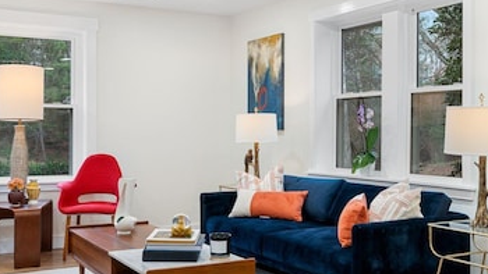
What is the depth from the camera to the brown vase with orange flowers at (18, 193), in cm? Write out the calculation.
Opposite edges: (16, 177), (16, 205)
Actual size parallel to the image plane ≈ 24.9 cm
Size in the image = 205 - 177 = 28 px
Focal length ≈ 590 px
Distance from the camera = focal length · actual size / size in the image = 590 · 24.9 / 28 = 524.7 cm
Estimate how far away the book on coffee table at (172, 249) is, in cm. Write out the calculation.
Opposite edges: (141, 254), (201, 248)
Actual size parallel to the image plane ≈ 32.2 cm
Size in the image = √((201 - 141)² + (254 - 248)²) = 60 px
Distance from the camera = focal length · actual size / size in the image = 590 · 32.2 / 60 = 316.6 cm
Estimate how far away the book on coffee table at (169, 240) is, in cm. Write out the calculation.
Opposite edges: (146, 237), (202, 238)
Actual size parallel to the image plane ≈ 31.4 cm
Size in the image = √((202 - 146)² + (238 - 237)²) = 56 px
Distance from the camera = focal length · actual size / size in the image = 590 · 31.4 / 56 = 330.8 cm
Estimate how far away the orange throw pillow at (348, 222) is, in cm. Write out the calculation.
Opposite edges: (367, 199), (337, 239)
Actual size parallel to the image plane ≈ 29.3 cm
Size in the image = √((367 - 337)² + (239 - 199)²) = 50 px
Distance from the camera = focal length · actual size / size in the image = 590 · 29.3 / 50 = 345.7 cm
